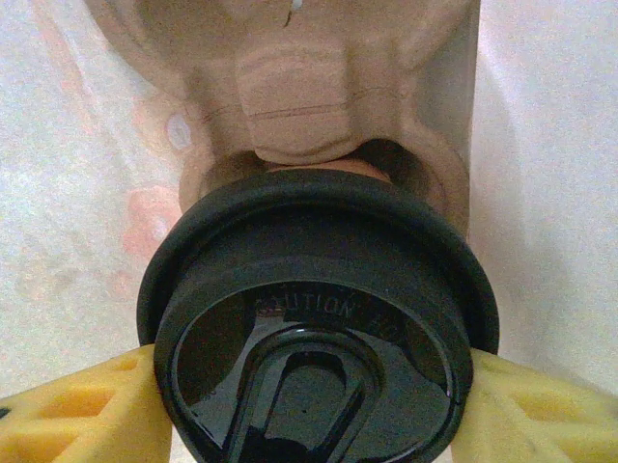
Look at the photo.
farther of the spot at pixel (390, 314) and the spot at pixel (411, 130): The spot at pixel (411, 130).
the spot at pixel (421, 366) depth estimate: 74 millimeters.
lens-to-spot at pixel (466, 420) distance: 82 millimeters.
